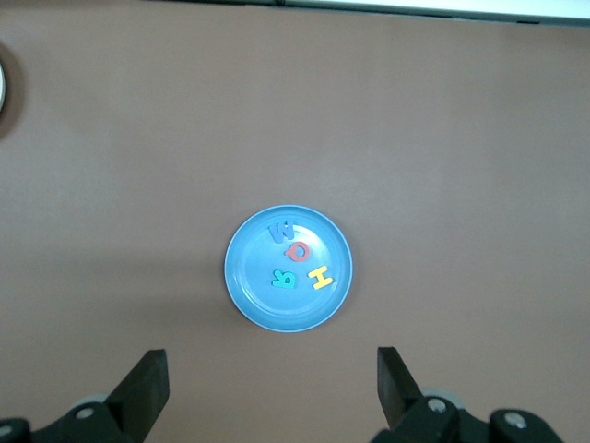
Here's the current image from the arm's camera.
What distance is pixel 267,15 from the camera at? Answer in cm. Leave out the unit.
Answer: 57.7
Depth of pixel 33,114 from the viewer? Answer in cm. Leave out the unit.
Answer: 57.1
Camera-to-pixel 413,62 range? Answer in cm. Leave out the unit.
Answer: 57.9
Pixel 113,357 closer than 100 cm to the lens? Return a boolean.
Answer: True
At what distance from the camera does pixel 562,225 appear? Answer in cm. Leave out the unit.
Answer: 57.9
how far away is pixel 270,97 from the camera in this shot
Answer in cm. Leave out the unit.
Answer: 57.7
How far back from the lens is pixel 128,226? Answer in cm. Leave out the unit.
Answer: 57.2
